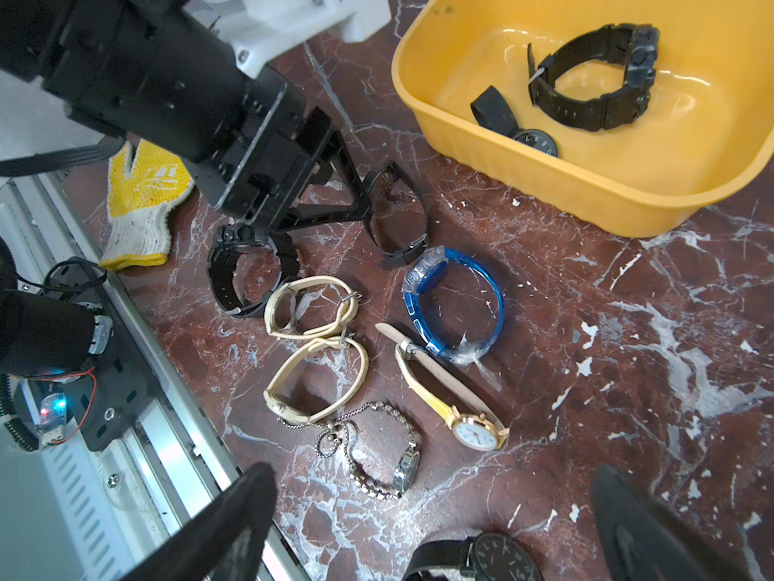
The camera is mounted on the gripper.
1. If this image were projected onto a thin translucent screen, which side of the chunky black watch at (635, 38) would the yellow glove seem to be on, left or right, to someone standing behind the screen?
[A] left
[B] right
B
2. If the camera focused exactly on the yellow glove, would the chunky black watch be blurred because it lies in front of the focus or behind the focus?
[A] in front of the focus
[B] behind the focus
A
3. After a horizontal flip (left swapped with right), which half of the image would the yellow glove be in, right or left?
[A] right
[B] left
A
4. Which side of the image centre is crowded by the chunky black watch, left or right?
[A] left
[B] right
B
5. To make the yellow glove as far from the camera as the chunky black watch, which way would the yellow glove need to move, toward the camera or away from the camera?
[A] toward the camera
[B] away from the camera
A
